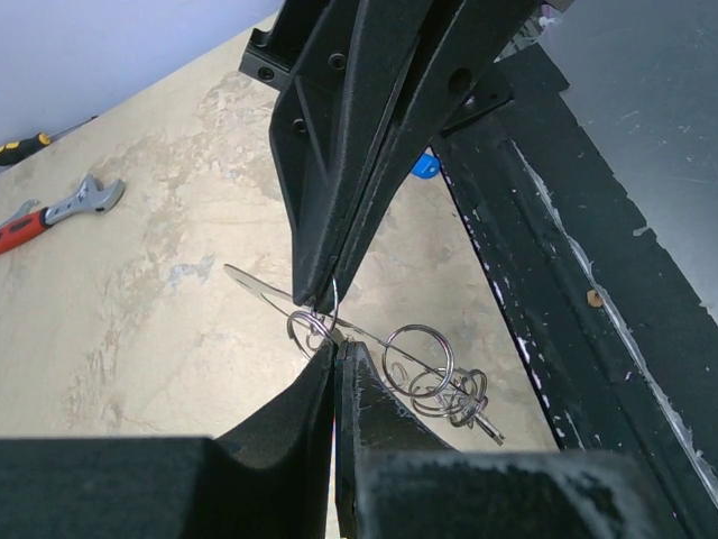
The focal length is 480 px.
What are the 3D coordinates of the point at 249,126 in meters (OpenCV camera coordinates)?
(-0.125, -0.163, 0.553)

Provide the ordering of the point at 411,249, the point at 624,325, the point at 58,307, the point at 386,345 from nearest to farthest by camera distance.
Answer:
the point at 624,325 < the point at 386,345 < the point at 411,249 < the point at 58,307

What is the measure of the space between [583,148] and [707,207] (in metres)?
0.10

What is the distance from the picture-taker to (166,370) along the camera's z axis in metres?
0.44

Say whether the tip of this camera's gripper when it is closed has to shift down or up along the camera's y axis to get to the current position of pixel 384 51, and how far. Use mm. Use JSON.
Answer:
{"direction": "up", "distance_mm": 85}

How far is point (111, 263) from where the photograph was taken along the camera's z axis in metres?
0.54

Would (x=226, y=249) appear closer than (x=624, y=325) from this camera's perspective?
No

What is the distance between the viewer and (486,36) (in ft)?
0.45

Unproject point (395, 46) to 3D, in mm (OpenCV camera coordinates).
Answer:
(10, -61, 133)

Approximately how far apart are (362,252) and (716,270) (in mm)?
265

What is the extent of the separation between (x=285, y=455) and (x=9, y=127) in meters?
0.91

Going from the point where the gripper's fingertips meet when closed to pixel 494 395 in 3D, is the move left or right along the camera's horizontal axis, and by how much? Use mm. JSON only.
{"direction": "right", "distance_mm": 95}

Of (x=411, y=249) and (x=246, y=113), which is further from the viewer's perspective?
(x=246, y=113)

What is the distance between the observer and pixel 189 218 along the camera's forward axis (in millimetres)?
523

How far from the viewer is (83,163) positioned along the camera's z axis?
0.66 metres

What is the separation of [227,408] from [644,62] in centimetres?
43.7

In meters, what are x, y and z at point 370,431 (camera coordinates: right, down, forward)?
(0.002, 0.028, 0.083)

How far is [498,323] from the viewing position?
34.0 centimetres

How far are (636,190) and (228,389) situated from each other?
35.1cm

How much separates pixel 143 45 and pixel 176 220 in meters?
0.33

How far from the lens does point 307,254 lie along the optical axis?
149mm

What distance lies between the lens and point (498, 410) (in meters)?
0.31

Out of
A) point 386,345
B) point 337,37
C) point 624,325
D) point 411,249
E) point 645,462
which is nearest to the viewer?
point 337,37

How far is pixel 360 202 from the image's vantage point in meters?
0.14

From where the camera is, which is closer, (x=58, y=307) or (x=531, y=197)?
(x=531, y=197)

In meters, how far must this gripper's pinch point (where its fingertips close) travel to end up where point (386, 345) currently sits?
0.22

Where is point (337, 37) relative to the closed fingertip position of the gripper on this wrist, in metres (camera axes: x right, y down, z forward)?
(-0.002, -0.101, 0.008)
